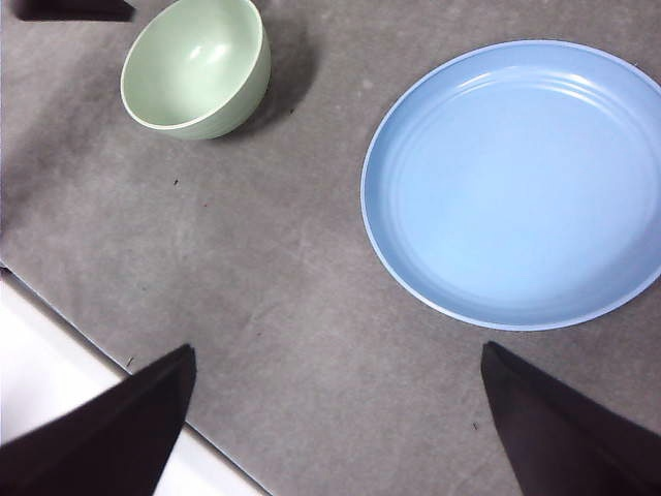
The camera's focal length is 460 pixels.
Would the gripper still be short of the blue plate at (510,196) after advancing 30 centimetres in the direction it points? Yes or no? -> no
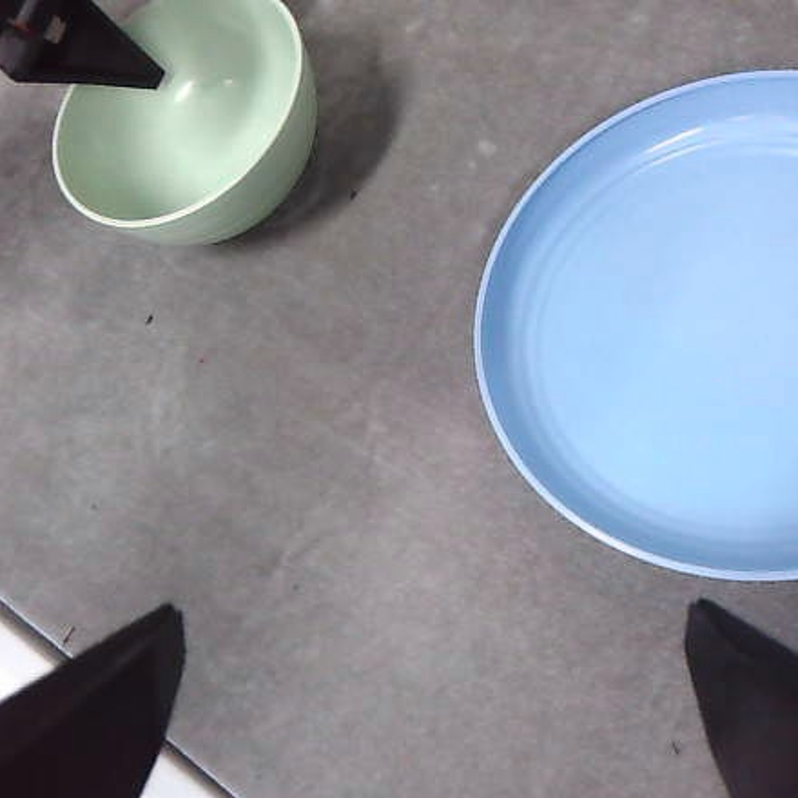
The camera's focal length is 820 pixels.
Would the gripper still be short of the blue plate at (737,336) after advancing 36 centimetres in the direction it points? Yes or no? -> no
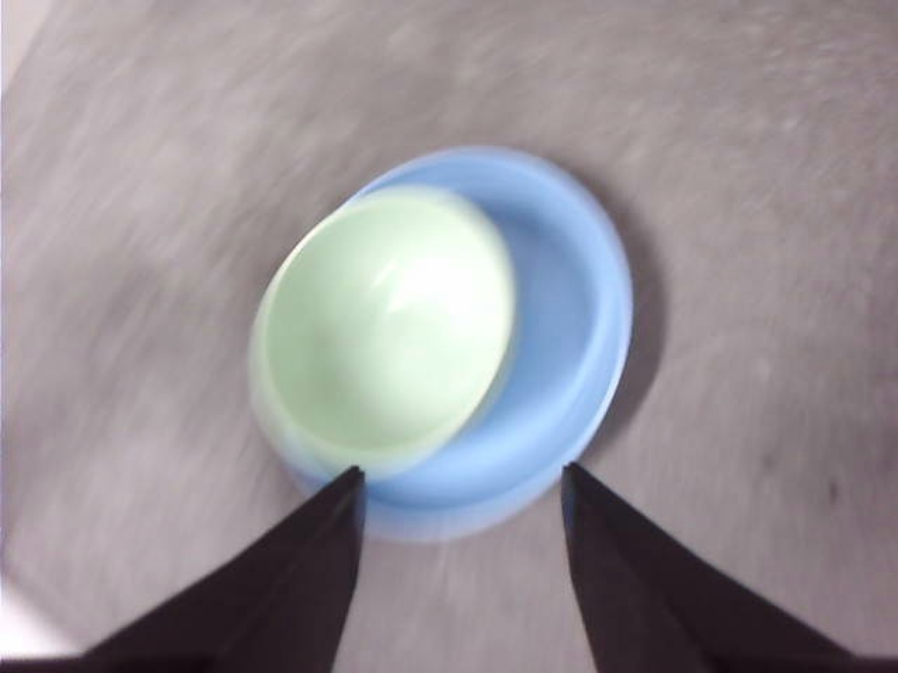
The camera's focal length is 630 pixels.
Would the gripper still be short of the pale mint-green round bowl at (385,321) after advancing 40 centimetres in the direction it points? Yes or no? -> no
